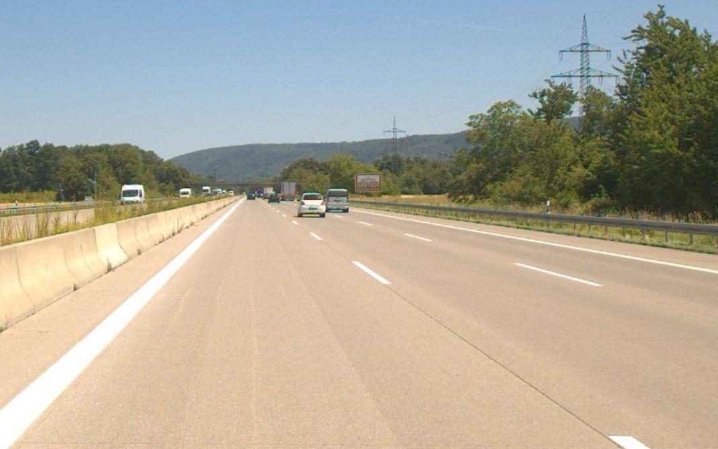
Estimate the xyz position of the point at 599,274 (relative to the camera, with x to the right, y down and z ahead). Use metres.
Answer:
(4.57, 0.91, 21.04)

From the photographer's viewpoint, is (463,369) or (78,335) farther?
(78,335)

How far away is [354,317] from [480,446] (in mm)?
6743

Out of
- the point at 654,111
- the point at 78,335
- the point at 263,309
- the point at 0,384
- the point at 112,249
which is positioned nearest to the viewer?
the point at 0,384

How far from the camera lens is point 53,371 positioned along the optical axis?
907cm

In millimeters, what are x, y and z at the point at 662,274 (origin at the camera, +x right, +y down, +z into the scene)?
(5936, 925, 21805)

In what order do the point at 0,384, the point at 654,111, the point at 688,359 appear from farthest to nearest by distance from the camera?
the point at 654,111 > the point at 688,359 > the point at 0,384

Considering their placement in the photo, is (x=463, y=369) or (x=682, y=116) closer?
(x=463, y=369)

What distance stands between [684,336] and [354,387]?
5.10 metres

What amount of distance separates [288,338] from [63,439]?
4.86 meters

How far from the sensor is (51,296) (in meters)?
14.5

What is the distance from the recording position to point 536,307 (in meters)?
15.0

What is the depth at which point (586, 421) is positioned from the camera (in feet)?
24.7

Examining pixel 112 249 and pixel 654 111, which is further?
pixel 654 111

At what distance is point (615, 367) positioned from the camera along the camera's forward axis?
9.91m

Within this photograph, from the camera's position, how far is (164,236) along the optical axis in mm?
33556

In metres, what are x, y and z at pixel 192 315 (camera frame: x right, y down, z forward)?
(-2.08, 1.08, 13.42)

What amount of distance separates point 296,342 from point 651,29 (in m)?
58.4

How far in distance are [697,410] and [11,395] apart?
4980 mm

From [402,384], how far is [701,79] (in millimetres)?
51251

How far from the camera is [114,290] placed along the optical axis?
16.6 metres

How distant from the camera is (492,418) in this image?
297 inches

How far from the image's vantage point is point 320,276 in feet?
65.0
